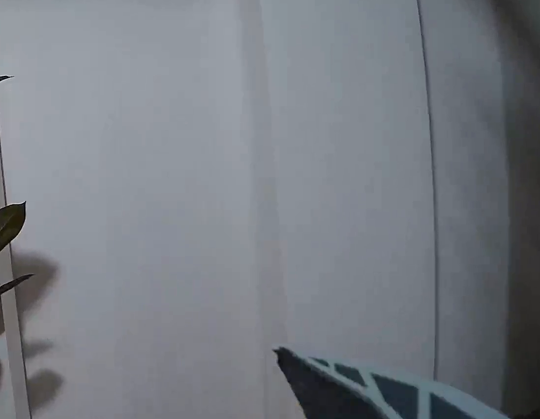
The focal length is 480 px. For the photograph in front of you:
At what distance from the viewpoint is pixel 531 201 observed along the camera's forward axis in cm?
193.2

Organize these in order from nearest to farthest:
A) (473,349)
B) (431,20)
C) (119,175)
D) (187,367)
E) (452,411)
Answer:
(452,411) → (119,175) → (187,367) → (431,20) → (473,349)

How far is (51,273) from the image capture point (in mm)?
1393

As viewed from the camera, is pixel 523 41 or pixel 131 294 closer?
pixel 131 294

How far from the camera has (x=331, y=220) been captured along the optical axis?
1.47 m

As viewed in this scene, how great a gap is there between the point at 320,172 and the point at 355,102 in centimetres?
22.6

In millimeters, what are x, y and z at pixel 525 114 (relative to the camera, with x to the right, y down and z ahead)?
(957, -349, 1907)

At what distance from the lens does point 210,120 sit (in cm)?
151.8

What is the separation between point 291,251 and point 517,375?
1182 millimetres

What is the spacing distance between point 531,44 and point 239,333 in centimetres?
152.5

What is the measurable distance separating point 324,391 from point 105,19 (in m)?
1.53

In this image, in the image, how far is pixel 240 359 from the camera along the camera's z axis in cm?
160.3

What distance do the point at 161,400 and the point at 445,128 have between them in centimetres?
134.2

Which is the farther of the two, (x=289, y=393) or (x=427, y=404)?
(x=289, y=393)

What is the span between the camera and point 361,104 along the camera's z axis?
4.840ft

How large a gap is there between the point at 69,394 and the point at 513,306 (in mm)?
1650

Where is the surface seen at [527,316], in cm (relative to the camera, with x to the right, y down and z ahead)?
(100.3, 40.1, 196.2)

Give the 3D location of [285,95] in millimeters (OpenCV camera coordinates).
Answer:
(55, -321, 1402)

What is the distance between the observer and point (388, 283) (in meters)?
1.54

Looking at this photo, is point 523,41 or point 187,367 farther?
point 523,41

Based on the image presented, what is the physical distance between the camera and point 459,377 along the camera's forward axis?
6.161 ft

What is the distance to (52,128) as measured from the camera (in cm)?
136.8

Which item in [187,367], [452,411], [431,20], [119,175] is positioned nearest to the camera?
[452,411]
